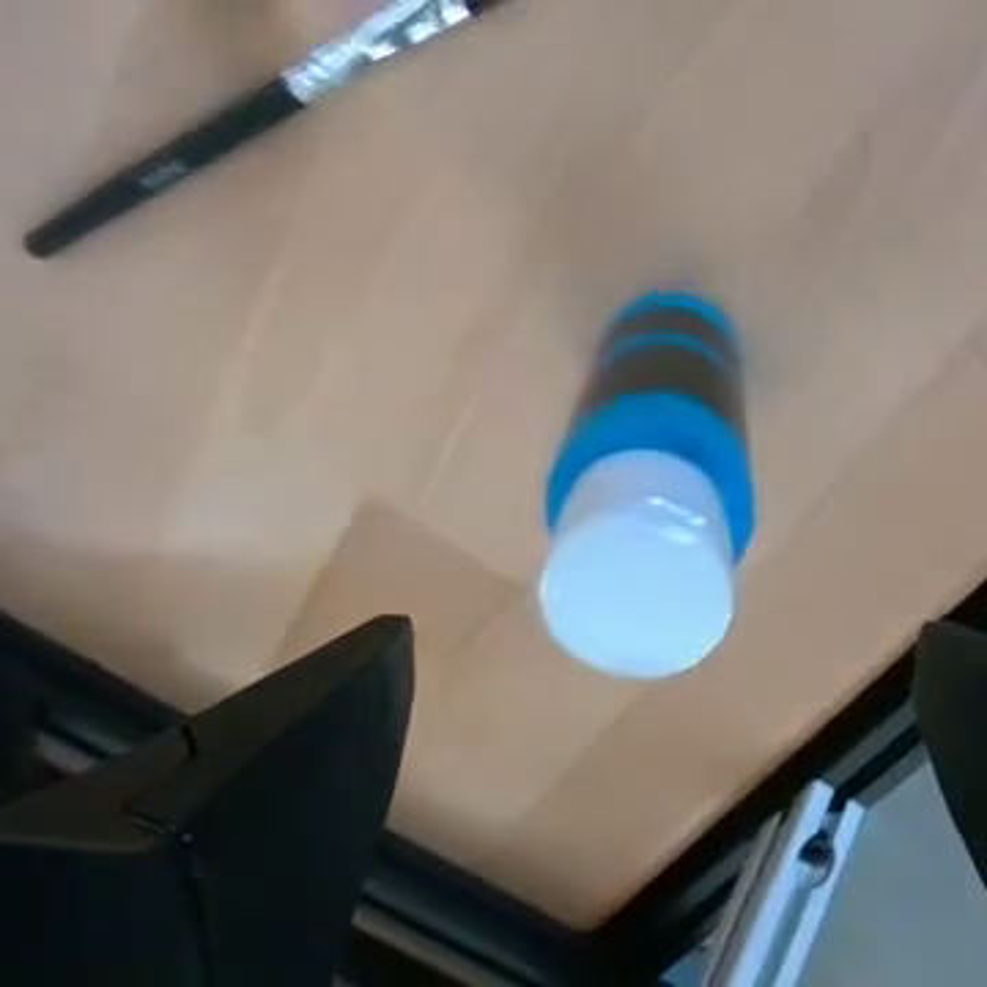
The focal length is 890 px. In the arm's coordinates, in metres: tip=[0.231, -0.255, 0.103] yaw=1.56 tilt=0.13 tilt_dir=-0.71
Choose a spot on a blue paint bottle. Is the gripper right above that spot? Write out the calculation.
Blue paint bottle: at (645, 494)
Spot straight below the gripper: (661, 605)
Gap right in the picture: about -0.002 m
Gap up in the picture: about 0.014 m
Picture right, in the arm's axes = (cos(yaw), sin(yaw)) = (cos(1.56), sin(1.56)) = (0.011, 1.000)
Picture up, in the arm's axes = (-sin(yaw), cos(yaw)) = (-1.000, 0.011)
Move = gap right * picture right + gap up * picture up = -0.002 * (0.011, 1.000) + 0.014 * (-1.000, 0.011) = (-0.014, -0.002) m
Goal = tip + move = (0.231, -0.255) + (-0.014, -0.002) = (0.217, -0.257) m
Distance to move = sqrt((-0.014)^2 + (-0.002)^2) = 0.014 m
Lined up (within 0.02 m)? 0.014 < 0.02, so yes
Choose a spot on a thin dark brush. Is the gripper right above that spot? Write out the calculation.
Thin dark brush: at (245, 124)
Spot straight below the gripper: (661, 605)
Gap right in the picture: about -0.093 m
Gap up in the picture: about 0.056 m
Picture right, in the arm's axes = (cos(yaw), sin(yaw)) = (cos(1.56), sin(1.56)) = (0.011, 1.000)
Picture up, in the arm's axes = (-sin(yaw), cos(yaw)) = (-1.000, 0.011)
Move = gap right * picture right + gap up * picture up = -0.093 * (0.011, 1.000) + 0.056 * (-1.000, 0.011) = (-0.057, -0.092) m
Goal = tip + move = (0.231, -0.255) + (-0.057, -0.092) = (0.174, -0.347) m
Distance to move = sqrt((-0.057)^2 + (-0.092)^2) = 0.108 m
Lined up (within 0.02 m)? 0.108 >= 0.02, so no
